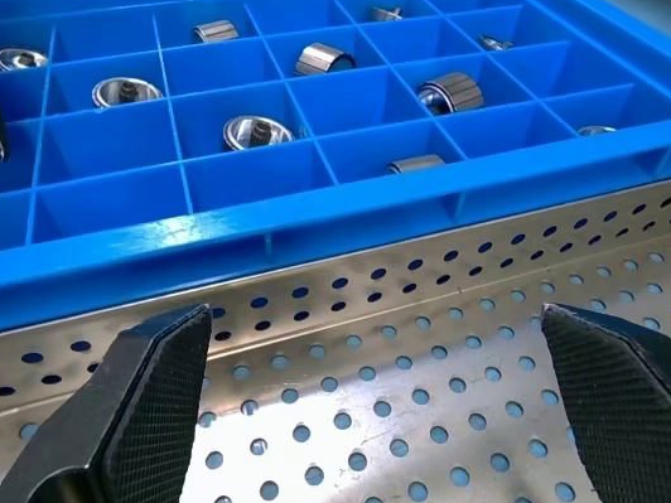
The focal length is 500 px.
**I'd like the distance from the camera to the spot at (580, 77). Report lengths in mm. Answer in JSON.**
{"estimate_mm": 279}

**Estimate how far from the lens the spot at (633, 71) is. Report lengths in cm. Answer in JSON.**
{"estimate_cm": 25.7}

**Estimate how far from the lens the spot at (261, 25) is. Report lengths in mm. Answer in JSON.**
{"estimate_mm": 313}

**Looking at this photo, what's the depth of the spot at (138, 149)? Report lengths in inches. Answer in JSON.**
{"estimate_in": 9.2}

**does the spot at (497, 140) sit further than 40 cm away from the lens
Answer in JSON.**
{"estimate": false}

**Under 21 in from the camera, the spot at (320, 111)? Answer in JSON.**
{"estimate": true}

